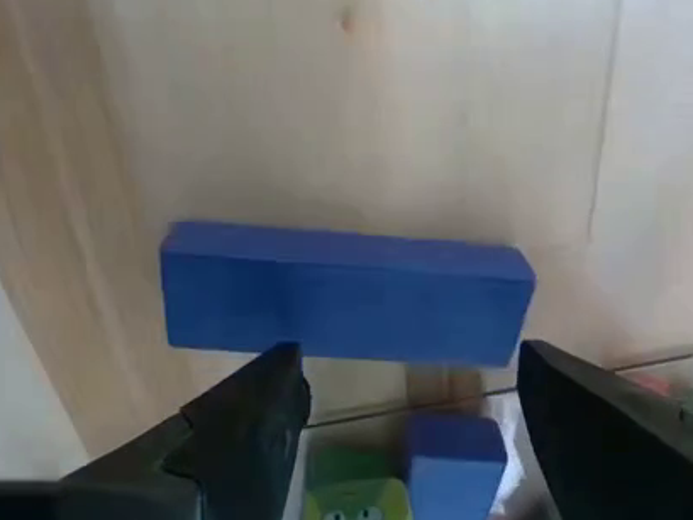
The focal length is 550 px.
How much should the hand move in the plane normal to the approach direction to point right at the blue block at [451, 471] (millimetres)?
The alignment correction needed for the blue block at [451, 471] in the gripper's frame is 10 mm to the right and 38 mm down.
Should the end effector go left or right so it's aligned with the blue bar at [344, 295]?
Going by the photo, left.
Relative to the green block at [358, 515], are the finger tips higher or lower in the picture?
The finger tips are higher in the picture.
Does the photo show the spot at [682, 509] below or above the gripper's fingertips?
The spot at [682, 509] appears below the gripper's fingertips in the photo.
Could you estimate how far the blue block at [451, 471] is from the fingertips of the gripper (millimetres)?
Distance is 41 mm.
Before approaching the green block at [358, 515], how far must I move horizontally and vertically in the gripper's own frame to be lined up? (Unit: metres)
Go 0.013 m to the left and 0.048 m down.
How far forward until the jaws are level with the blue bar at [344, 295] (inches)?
It's 0.3 in.
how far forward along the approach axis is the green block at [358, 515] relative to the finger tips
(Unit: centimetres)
That'd be 1.0 cm.
